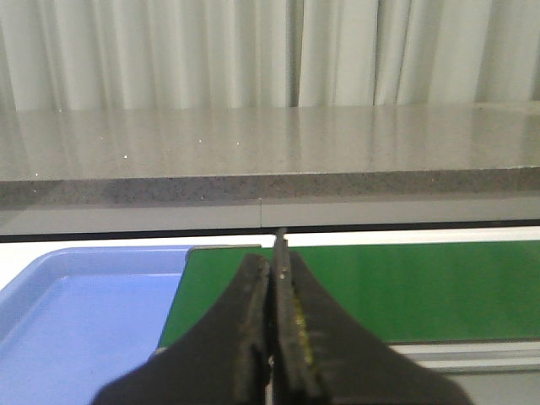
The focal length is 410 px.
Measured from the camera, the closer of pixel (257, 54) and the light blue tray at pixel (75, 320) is the light blue tray at pixel (75, 320).
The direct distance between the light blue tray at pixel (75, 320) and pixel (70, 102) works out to 87 centimeters.
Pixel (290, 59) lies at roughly 110 centimeters from the camera.
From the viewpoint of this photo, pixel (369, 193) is 61 centimeters away.
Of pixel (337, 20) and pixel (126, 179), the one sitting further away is pixel (337, 20).
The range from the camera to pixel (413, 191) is 61 centimeters.
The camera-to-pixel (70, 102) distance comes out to 115 centimeters.
